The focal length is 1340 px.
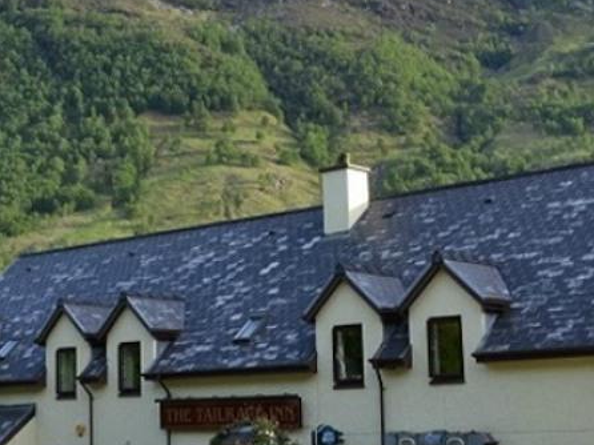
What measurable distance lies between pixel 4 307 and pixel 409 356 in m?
19.6

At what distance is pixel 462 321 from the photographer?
29697 millimetres

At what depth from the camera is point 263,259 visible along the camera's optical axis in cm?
3818

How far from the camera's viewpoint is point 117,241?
45.1 m

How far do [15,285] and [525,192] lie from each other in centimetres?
2015

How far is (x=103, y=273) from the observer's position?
43.6 metres

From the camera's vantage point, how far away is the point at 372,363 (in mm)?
30755

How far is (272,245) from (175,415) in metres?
6.18

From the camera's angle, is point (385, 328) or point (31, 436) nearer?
point (385, 328)

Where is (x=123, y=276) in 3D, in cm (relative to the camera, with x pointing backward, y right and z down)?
(-4261, -554, 172)

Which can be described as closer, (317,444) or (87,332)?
(317,444)

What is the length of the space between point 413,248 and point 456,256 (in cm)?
283

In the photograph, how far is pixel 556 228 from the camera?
31.8 meters

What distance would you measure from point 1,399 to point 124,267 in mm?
5708

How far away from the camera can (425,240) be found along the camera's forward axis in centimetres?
3446

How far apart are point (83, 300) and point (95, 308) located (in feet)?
7.77

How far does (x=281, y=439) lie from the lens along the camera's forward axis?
30997 millimetres

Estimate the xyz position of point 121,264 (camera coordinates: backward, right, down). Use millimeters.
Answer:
(-43386, -5684, 1361)

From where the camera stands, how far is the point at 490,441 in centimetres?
2836

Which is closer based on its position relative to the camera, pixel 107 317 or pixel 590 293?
pixel 590 293

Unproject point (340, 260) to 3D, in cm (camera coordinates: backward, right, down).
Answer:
(-3576, 114, 101)
